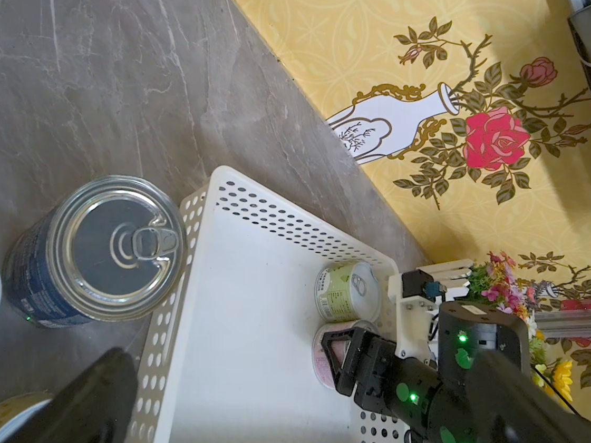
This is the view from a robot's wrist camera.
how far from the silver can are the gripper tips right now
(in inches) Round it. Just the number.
7
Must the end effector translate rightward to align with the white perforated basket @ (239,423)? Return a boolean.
False
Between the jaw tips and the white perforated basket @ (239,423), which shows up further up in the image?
The jaw tips
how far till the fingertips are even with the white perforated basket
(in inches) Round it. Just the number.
6
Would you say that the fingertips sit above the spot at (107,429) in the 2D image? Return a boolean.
True
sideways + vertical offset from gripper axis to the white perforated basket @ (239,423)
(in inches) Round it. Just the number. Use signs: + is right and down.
[-2, 11]
